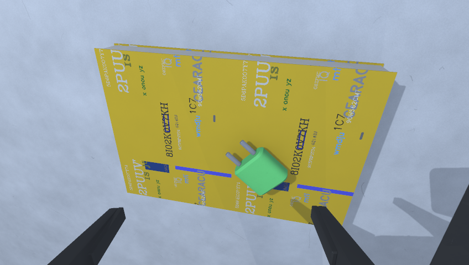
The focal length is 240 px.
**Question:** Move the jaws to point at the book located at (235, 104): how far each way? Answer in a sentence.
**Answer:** That's 7 mm right and 16 mm up.

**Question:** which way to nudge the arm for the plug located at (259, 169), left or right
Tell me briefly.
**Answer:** Right, no doubt.

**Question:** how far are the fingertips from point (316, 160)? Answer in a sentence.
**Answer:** That's about 137 mm.

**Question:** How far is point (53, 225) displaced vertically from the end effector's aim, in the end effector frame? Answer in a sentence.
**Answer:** Nudge it 218 mm down.

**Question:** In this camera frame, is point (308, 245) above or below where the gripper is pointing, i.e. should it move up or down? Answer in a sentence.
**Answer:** Move down in the image.

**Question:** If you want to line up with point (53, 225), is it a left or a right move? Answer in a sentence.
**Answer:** I'm going with left.

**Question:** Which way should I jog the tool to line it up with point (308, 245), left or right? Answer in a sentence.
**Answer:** I'd say right.

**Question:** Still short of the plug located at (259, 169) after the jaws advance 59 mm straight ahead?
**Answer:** Yes

